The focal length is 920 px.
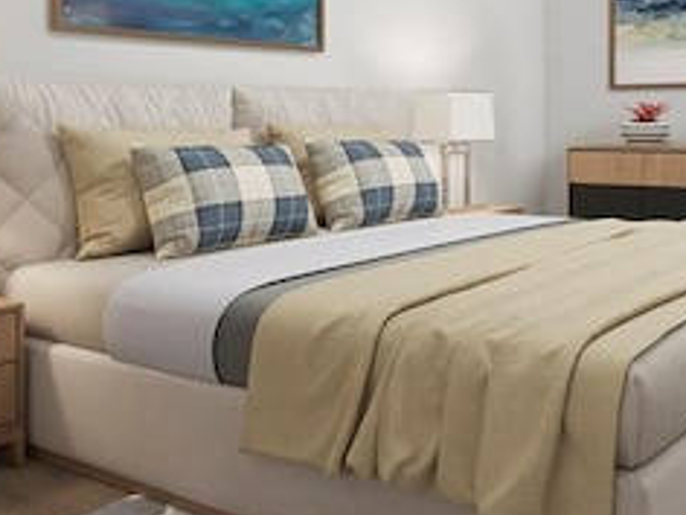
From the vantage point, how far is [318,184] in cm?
392

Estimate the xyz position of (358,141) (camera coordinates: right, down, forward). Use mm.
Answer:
(80, -514, 4084)

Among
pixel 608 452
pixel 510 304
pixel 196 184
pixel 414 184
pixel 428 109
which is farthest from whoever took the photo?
pixel 428 109

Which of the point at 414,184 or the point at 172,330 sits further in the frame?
the point at 414,184

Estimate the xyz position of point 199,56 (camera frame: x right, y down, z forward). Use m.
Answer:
(-0.61, -0.89, 4.19)

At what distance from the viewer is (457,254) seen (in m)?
3.02

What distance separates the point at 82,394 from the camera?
3.03 meters

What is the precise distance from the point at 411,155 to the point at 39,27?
157 centimetres

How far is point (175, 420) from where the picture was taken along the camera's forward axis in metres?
2.75

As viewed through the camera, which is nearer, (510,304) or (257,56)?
(510,304)

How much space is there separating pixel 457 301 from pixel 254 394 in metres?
0.54

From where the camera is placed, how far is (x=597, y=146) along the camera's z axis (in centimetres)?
579

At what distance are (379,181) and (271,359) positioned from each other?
1.71 metres

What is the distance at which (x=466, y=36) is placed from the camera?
220 inches

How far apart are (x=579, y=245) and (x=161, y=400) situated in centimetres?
139

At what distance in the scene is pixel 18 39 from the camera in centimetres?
365

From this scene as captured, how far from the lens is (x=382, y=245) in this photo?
10.8 ft

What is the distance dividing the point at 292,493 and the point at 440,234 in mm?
1388

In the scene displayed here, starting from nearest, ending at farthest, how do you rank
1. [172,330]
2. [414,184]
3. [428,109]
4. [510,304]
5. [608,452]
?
1. [608,452]
2. [510,304]
3. [172,330]
4. [414,184]
5. [428,109]

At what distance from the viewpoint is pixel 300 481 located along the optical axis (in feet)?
7.96

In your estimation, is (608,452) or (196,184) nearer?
(608,452)

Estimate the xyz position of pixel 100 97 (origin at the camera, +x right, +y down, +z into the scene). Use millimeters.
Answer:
(-878, -614, 3663)

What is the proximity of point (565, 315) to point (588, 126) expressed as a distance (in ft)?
14.0
